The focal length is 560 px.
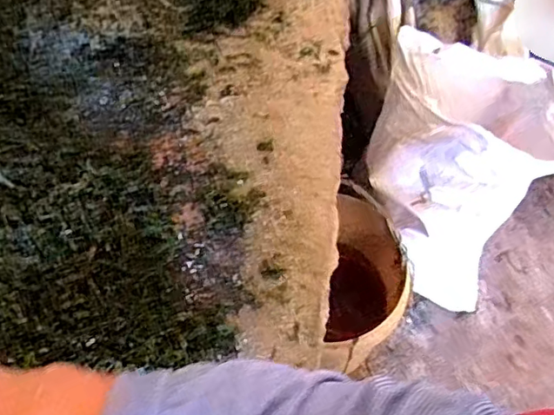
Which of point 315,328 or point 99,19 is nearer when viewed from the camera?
point 315,328

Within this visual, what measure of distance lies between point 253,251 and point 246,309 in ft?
0.223

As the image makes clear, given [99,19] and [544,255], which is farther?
[544,255]

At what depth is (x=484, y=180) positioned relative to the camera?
0.947 meters

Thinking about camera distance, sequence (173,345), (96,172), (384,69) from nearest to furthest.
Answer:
(173,345) < (96,172) < (384,69)

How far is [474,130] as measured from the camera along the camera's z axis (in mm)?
873

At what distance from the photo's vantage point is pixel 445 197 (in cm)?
100.9

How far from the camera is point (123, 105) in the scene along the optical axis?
0.725m

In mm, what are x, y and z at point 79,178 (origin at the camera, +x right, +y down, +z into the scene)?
(-223, -32, 637)

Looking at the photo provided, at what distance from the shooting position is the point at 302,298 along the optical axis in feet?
1.904

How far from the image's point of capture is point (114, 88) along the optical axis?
28.97 inches

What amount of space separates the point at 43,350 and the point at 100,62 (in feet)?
1.337

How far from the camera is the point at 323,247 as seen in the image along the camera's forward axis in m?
0.628

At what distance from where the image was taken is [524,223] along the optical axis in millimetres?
1557

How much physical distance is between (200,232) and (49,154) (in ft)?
0.654

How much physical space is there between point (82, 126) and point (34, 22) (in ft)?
0.535

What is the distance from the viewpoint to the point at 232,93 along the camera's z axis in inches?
28.45

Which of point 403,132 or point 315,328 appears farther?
point 403,132

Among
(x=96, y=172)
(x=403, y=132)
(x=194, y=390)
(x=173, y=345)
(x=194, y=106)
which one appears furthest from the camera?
(x=403, y=132)

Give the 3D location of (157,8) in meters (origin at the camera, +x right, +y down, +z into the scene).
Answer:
(-0.155, -0.257, 0.756)

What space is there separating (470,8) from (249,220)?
2.703 ft

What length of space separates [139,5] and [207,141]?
209 millimetres

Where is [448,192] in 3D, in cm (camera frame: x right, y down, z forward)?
(30.4, -2.5, 100.1)
